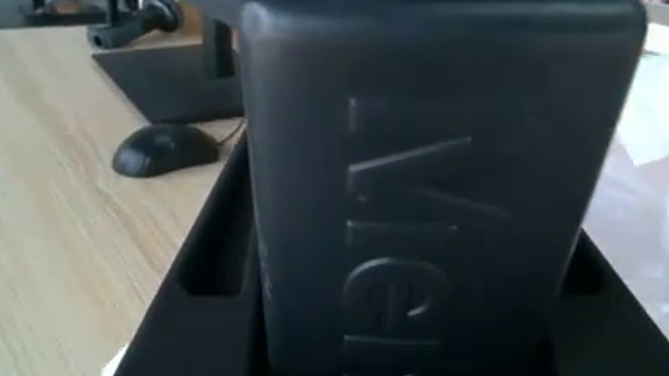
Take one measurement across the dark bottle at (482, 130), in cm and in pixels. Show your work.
Actual span ~ 3.7 cm
Opposite edges: (249, 130), (612, 130)
Apparent span = 612 - 249 = 363 px
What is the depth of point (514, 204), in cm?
6.1
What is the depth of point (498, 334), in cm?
7.2
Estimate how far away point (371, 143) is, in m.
0.057
